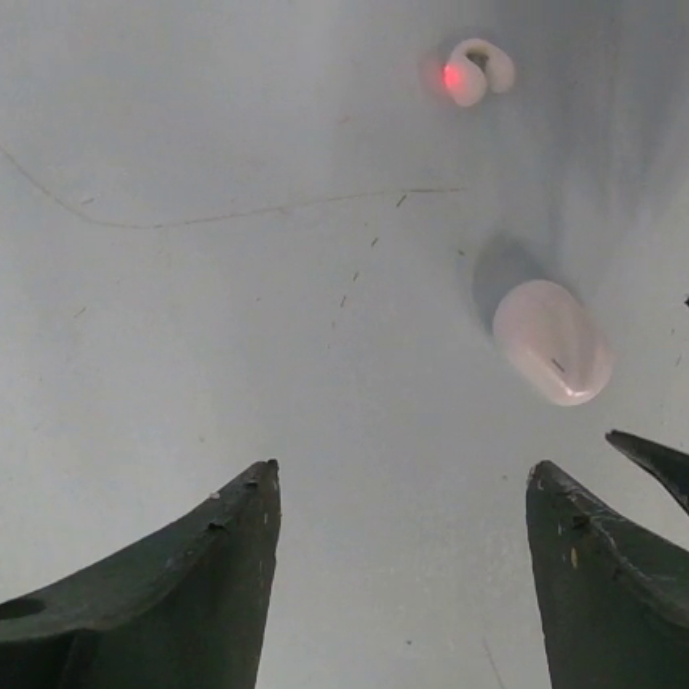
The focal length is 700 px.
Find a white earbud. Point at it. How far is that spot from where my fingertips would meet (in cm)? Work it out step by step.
Where the fingertips would meet: pixel (400, 477), depth ≈ 14.9 cm
White earbud: pixel (481, 71), depth ≈ 26.4 cm
Ahead = object depth - fingertip depth = 26.4 - 14.9 = 11.5 cm
Right of the fingertips ≈ 3.0 cm
Down from the fingertips ≈ -14.0 cm
Distance = √(ahead² + right² + down²) = √(11.5² + 3.0² + (-14.0)²) = 18.4 cm
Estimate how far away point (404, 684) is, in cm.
36.7
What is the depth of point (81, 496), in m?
0.270
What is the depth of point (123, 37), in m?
0.225
